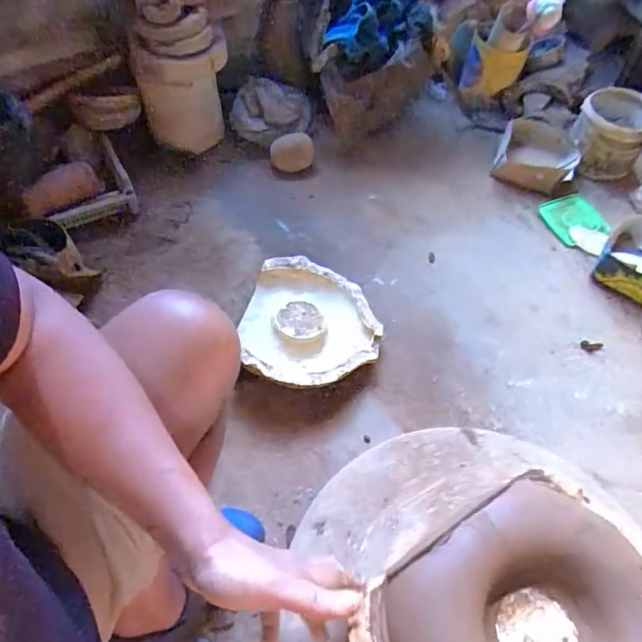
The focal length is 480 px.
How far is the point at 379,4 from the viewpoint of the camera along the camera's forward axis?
1.10 metres

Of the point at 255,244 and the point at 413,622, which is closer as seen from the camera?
the point at 413,622

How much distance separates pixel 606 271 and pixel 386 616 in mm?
909

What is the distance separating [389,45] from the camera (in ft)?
3.77

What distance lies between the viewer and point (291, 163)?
1.23 meters

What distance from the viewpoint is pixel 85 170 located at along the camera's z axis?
1130 millimetres

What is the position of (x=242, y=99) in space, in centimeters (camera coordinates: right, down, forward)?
(-20.2, -56.0, 129.3)

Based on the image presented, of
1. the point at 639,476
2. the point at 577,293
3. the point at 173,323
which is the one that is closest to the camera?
the point at 173,323

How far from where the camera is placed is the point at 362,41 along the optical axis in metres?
1.15

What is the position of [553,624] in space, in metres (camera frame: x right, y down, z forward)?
(0.200, 0.261, 0.399)

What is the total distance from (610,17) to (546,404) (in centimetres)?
109.1

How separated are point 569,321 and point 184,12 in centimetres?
100.2

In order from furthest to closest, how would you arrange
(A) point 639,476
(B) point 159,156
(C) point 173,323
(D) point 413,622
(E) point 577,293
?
(B) point 159,156, (E) point 577,293, (A) point 639,476, (C) point 173,323, (D) point 413,622

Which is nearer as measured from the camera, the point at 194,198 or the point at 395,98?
the point at 194,198

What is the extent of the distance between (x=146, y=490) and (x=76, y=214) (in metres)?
0.90

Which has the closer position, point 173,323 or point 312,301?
point 173,323

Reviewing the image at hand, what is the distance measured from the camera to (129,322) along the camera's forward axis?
43.8cm

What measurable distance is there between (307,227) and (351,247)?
4.46 inches

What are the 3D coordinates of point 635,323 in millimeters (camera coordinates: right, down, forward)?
(645, 8, 1012)

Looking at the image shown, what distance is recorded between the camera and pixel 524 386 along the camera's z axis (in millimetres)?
926

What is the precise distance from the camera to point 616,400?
2.962 feet

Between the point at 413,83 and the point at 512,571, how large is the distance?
112.7cm

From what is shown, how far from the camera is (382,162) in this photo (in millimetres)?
1367
